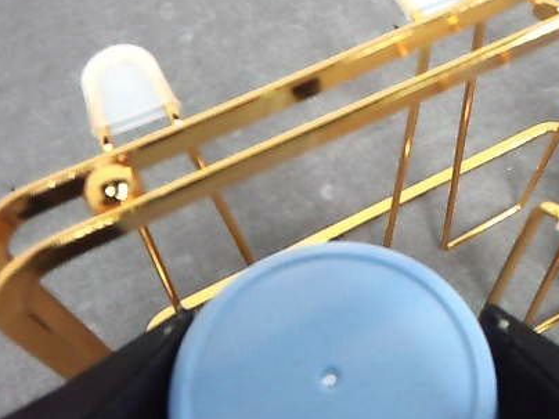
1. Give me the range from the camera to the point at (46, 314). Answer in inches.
About 4.5 in from the camera.
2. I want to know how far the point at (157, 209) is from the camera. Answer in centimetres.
It's 10.0 cm away.
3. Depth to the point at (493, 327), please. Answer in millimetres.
It's roughly 118 mm from the lens.
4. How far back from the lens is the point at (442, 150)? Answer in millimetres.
I'd say 312 mm.
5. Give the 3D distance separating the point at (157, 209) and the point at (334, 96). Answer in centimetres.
Somewhere around 25.1 cm.
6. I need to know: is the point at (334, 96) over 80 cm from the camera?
no
